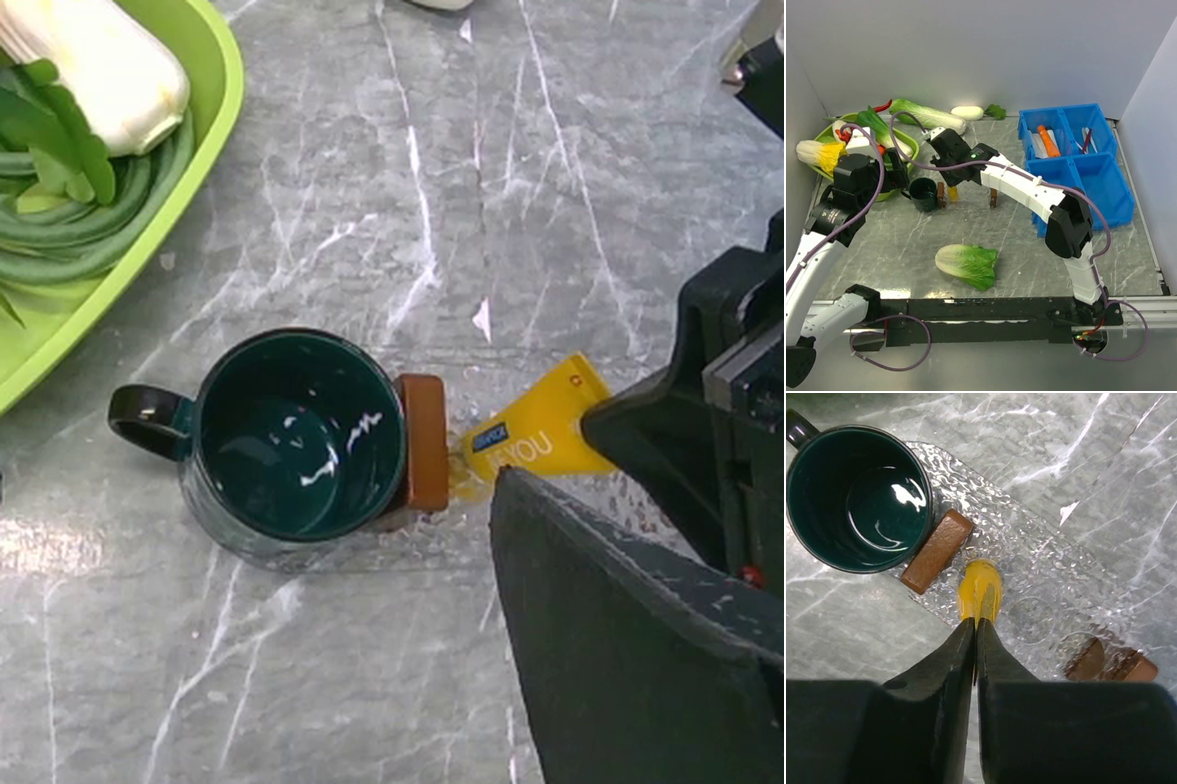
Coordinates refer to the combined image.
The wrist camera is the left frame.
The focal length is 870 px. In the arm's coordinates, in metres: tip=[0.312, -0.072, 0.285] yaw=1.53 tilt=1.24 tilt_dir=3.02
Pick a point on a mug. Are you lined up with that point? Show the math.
Mug: at (296, 439)
Spot straight below the gripper: (133, 615)
Error right in the image ≈ 0.074 m
Error up in the image ≈ 0.084 m
Image right, in the arm's axes = (cos(yaw), sin(yaw)) = (cos(1.53), sin(1.53)) = (0.041, 0.999)
Image up, in the arm's axes = (-sin(yaw), cos(yaw)) = (-0.999, 0.041)
Move = error right × image right + error up × image up = 0.074 × (0.041, 0.999) + 0.084 × (-0.999, 0.041) = (-0.081, 0.077) m
Goal = tip + move = (0.312, -0.072) + (-0.081, 0.077) = (0.231, 0.005) m
Distance to move = √((-0.081)² + 0.077²) = 0.112 m
Lined up (within 0.02 m)? 0.112 ≥ 0.02, so no
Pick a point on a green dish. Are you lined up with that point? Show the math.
Green dish: at (211, 75)
Spot straight below the gripper: (133, 615)
Error right in the image ≈ 0.015 m
Error up in the image ≈ 0.247 m
Image right, in the arm's axes = (cos(yaw), sin(yaw)) = (cos(1.53), sin(1.53)) = (0.041, 0.999)
Image up, in the arm's axes = (-sin(yaw), cos(yaw)) = (-0.999, 0.041)
Move = error right × image right + error up × image up = 0.015 × (0.041, 0.999) + 0.247 × (-0.999, 0.041) = (-0.246, 0.025) m
Goal = tip + move = (0.312, -0.072) + (-0.246, 0.025) = (0.066, -0.047) m
Distance to move = √((-0.246)² + 0.025²) = 0.247 m
Lined up (within 0.02 m)? 0.247 ≥ 0.02, so no
